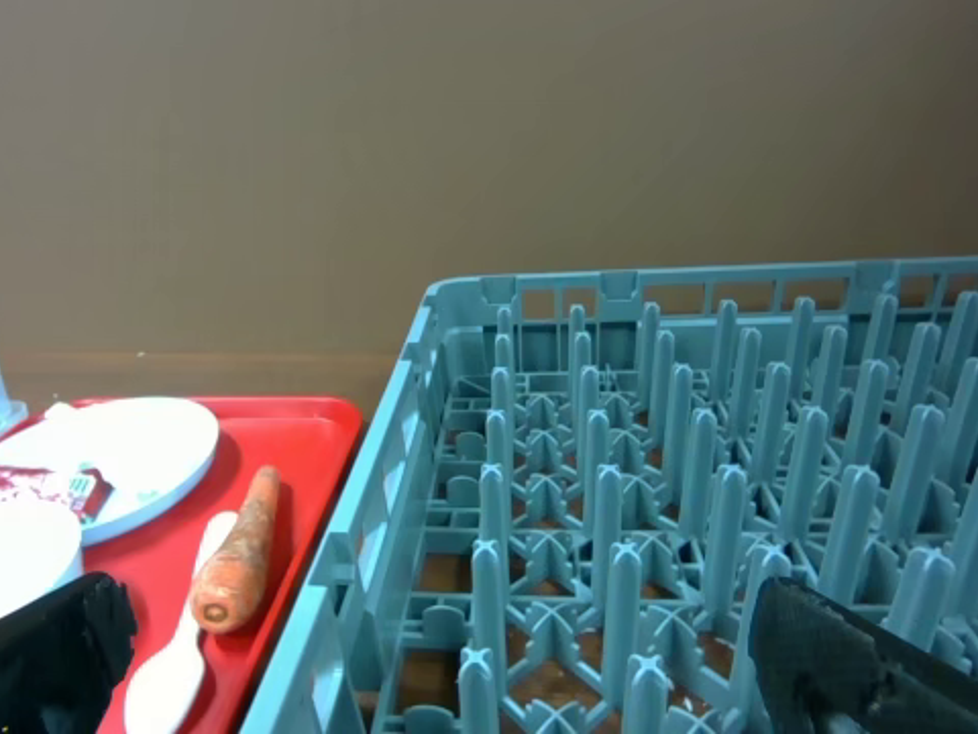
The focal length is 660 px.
Q1. What's the approach-axis offset to the carrot located at 229,584 from the fingertips in millimetres? Format: JSON
A1. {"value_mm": 181}

Q2. How far must the end effector travel sideways and vertically to aim directly at the white spoon located at 161,690 in millimetres? Format: JSON Count right and down as positive.
A2. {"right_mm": -129, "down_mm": 192}

Q3. Which way should I jog the tool to line it up with the carrot located at 229,584, left or right? Format: JSON
A3. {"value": "left"}

